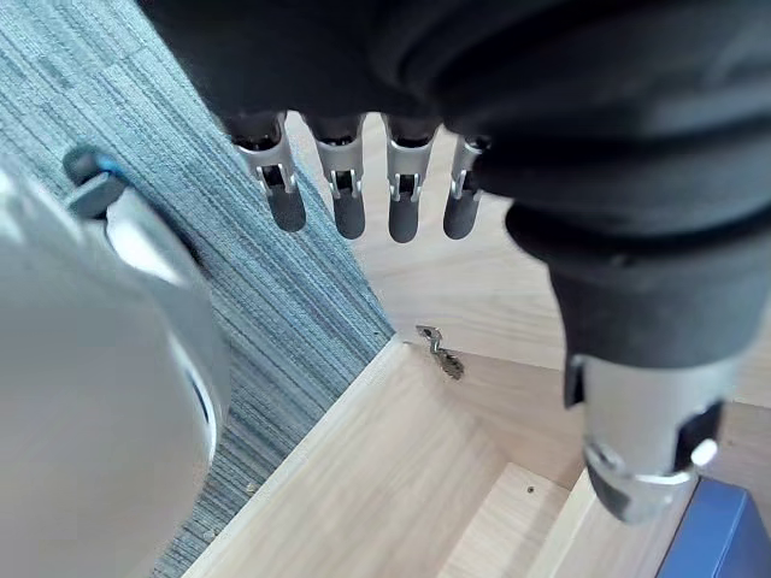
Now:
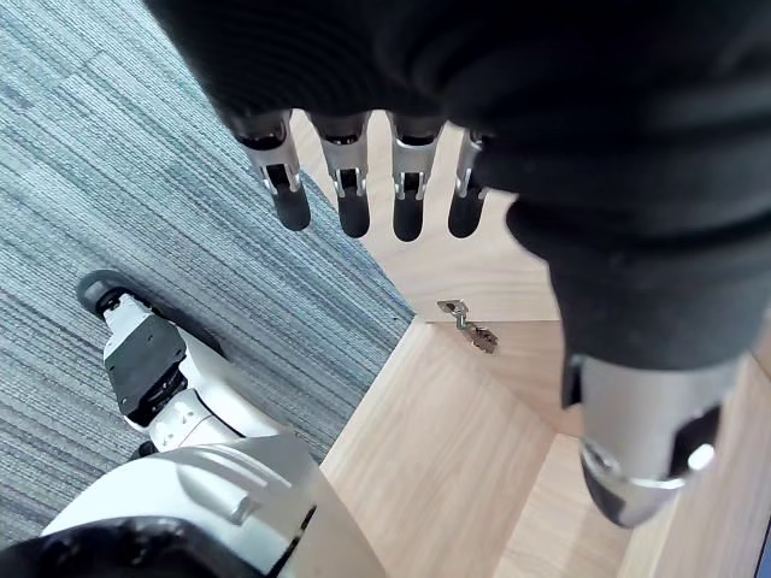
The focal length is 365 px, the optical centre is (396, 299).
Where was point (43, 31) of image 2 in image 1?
[94, 20]
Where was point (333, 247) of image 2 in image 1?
[329, 259]
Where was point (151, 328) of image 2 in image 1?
moved
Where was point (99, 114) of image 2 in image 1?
[133, 105]
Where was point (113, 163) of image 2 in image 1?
[139, 152]
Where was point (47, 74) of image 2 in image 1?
[90, 60]
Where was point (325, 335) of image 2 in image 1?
[309, 339]
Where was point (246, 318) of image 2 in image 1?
[237, 312]
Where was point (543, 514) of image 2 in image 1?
[484, 536]
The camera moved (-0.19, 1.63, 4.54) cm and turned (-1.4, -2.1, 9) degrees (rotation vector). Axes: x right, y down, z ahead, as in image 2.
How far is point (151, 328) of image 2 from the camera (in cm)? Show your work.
Same point in image 1: it moved, so can't triangulate
Depth by eye ~ 30.3 cm
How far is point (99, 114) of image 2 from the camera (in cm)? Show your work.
Same point in image 1: (133, 105)
Lens distortion: small
Without the rotation = (133, 105) rotated by (1.4, 2.1, -9) degrees = (123, 141)
Shift in y = 141 - 114 = 27 px
Pixels from centre = 141 - 299 = -158 px
Depth = (focal length * move down - pixels from centre * move ahead) / shift = (365 * 1.63 - (-158) * 4.54) / 27 = (594.95 - (-717.32)) / 27 = 1312.27 / 27 = 48.6 cm
